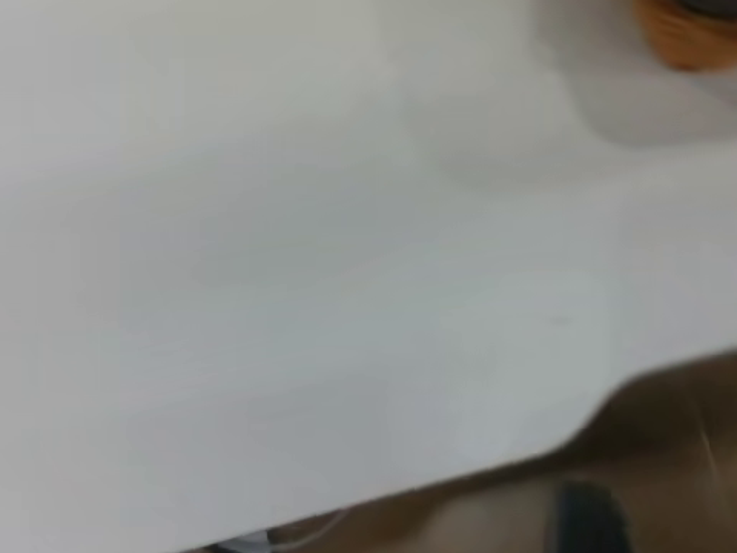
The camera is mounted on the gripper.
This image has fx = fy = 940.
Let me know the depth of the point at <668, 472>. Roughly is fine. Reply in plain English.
About 110cm.

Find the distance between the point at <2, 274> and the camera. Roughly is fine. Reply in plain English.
The point at <2, 274> sits about 48cm away.

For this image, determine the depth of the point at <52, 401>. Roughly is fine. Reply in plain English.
Close to 46cm.

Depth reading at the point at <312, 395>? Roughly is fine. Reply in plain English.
46cm.

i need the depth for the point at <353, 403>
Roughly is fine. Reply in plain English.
Around 46cm.

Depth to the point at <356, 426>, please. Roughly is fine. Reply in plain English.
45cm from the camera.

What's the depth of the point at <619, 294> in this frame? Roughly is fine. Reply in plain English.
That's 47cm.

